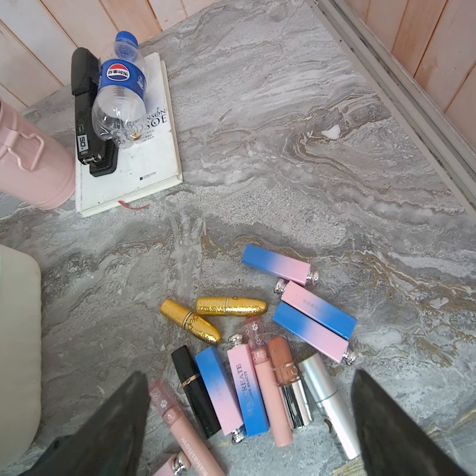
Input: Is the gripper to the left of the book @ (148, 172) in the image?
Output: No.
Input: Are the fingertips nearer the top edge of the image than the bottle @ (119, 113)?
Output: No.
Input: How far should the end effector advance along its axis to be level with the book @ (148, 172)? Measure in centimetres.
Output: Looks like 28.4 cm.
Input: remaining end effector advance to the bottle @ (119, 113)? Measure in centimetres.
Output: I'd say 28.5 cm.
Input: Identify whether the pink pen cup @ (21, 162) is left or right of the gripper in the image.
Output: Confirmed: left.
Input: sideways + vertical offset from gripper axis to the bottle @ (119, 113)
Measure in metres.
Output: In the gripper's frame, pointing the fingers straight at the bottle @ (119, 113) calls for a shift of 0.162 m to the left and 0.067 m up.
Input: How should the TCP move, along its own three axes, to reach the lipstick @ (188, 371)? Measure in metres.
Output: Move 0.064 m to the left, 0.143 m down and 0.117 m forward.
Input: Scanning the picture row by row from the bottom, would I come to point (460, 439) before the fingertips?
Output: Yes.
